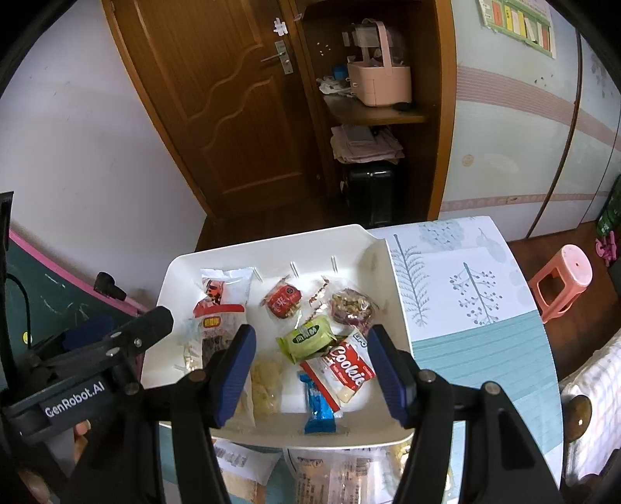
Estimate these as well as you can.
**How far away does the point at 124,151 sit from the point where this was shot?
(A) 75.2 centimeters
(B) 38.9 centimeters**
A

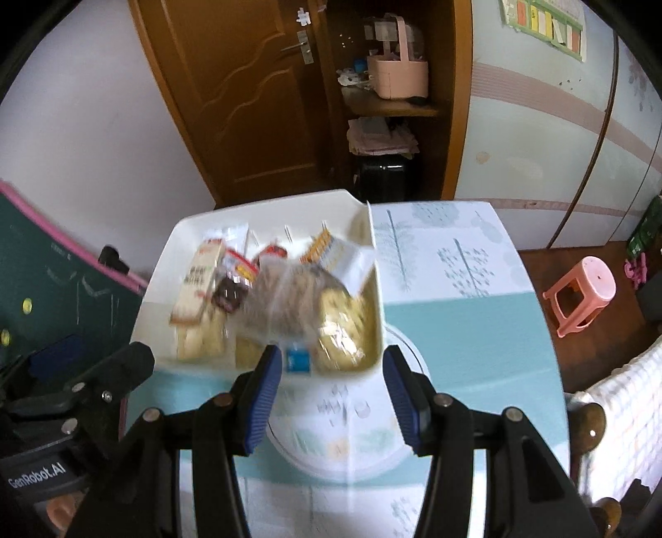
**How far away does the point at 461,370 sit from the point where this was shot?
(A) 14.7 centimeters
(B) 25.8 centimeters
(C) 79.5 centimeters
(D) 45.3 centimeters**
B

